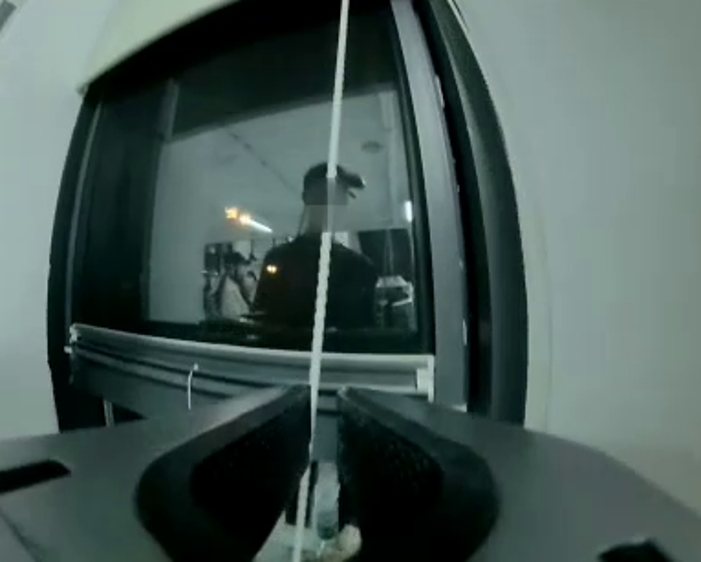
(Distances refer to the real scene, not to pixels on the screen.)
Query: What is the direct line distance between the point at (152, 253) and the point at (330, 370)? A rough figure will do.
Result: Roughly 0.35 m in a straight line.
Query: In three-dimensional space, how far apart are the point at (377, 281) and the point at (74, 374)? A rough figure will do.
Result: About 0.65 m.
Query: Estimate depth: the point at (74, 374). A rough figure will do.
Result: Around 0.41 m.
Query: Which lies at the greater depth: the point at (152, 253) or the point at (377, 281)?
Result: The point at (152, 253).
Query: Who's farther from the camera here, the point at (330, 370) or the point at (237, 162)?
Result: It's the point at (237, 162).
